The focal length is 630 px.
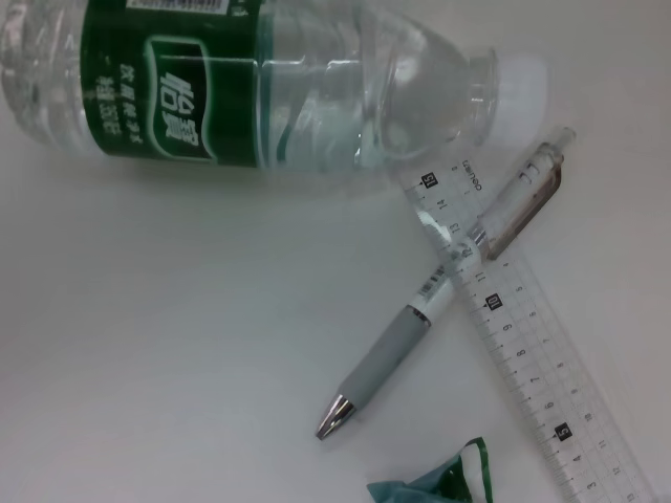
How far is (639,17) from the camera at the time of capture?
26.7 cm

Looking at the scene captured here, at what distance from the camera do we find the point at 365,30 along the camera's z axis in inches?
8.25

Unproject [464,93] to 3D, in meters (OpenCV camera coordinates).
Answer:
(0.042, -0.055, 0.218)

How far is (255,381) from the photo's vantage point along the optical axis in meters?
0.226

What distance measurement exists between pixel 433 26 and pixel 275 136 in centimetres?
9.8

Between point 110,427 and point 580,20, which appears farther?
point 580,20

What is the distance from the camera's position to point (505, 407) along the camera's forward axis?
8.83 inches

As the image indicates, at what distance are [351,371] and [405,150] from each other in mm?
81

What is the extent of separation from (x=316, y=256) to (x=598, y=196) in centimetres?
11.1

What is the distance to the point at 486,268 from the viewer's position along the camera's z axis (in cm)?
23.3

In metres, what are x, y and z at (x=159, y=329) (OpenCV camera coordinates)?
(-0.066, 0.028, 0.231)

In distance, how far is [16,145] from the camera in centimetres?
24.9

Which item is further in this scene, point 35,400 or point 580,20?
point 580,20

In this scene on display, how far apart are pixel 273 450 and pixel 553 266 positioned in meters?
0.122

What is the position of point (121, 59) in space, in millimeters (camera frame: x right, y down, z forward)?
(-69, -61, 200)

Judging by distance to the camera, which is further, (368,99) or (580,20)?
(580,20)

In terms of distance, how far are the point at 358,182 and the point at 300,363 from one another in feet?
0.237

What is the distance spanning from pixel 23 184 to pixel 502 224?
0.182 meters

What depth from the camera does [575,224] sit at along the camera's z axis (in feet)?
0.796

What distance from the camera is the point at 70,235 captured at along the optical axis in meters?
0.239

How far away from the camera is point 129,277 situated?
236mm
